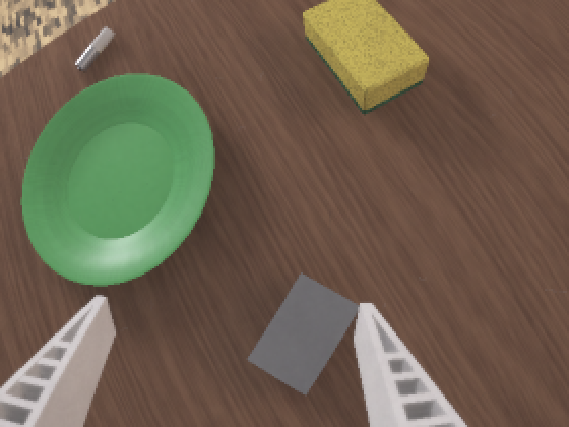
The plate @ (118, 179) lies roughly twenty-five centimetres from the fingertips.
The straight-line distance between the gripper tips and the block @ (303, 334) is fifteen centimetres.
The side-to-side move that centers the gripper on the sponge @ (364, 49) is eight centimetres right.
